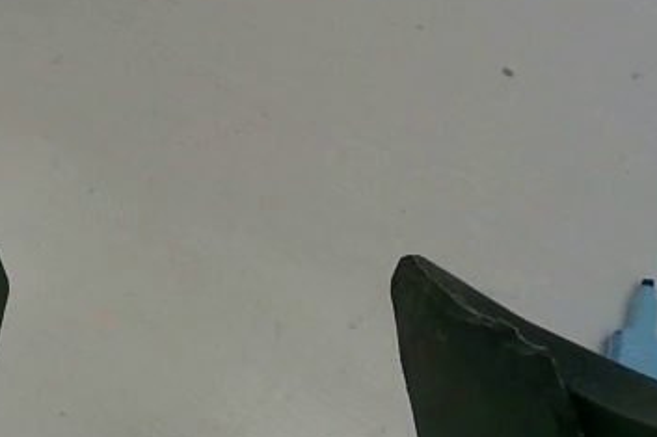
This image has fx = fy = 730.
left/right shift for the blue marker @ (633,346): Right 182 millimeters.
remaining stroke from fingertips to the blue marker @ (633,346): 66 millimeters.
